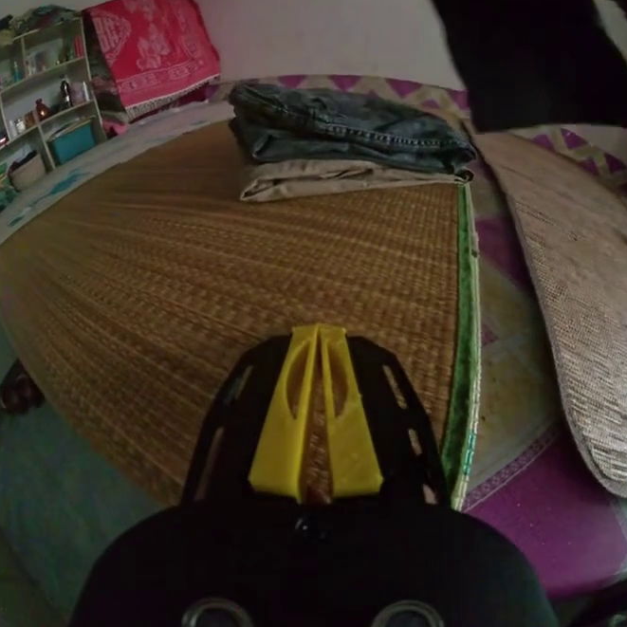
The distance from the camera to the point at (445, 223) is 358 millimetres.
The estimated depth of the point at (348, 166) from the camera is 402 millimetres.
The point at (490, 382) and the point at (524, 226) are 356 millimetres apart.
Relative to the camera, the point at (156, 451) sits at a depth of 161 millimetres.
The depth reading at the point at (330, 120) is 351 millimetres.
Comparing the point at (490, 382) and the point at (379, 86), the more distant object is the point at (379, 86).
